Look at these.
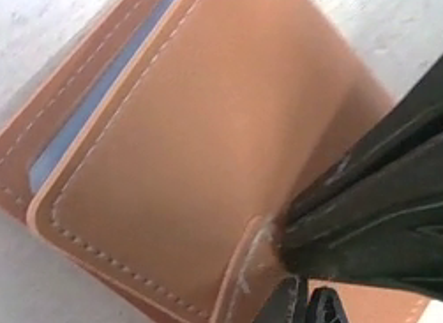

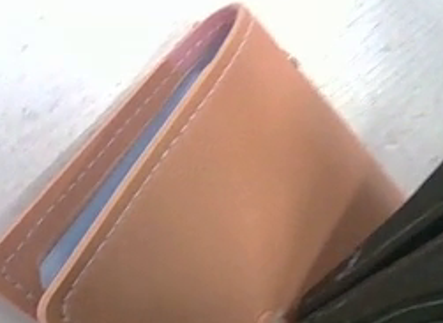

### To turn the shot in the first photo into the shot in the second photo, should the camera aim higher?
yes

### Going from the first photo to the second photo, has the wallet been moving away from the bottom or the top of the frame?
the top

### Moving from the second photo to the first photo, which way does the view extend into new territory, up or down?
down

